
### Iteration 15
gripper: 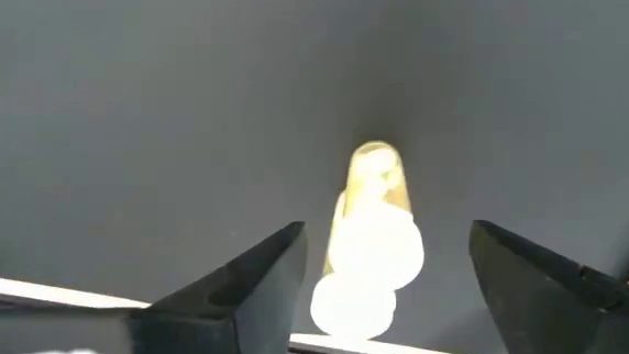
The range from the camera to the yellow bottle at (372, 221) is 10.5 cm.
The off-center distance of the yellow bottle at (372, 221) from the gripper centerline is 0.5 cm left.

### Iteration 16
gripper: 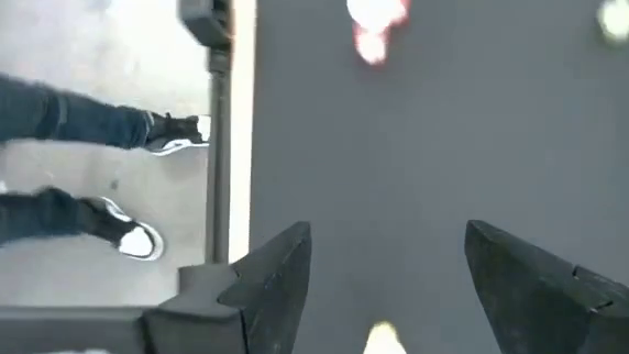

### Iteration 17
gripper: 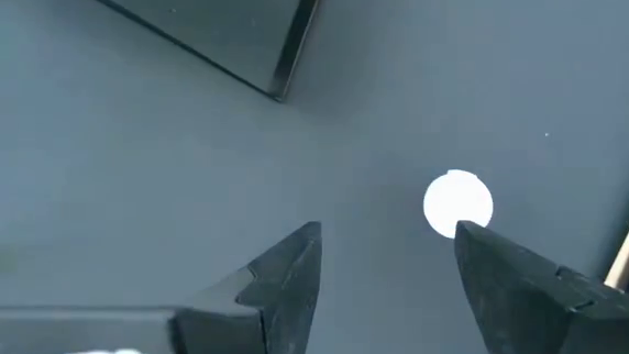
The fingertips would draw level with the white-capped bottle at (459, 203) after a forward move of 3.2 cm.
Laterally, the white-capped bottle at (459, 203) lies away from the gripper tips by 3.1 cm right.
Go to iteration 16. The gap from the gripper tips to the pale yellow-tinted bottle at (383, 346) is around 15.8 cm.
